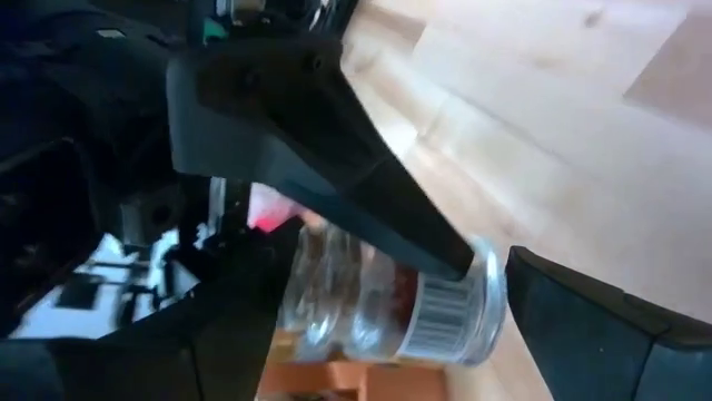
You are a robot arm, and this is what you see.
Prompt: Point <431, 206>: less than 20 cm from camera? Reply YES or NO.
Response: YES

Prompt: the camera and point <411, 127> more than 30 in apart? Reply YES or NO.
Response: NO

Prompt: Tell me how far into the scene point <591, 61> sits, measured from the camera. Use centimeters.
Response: ~21.2 cm

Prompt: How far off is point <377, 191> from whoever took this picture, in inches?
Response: ~3.7 in

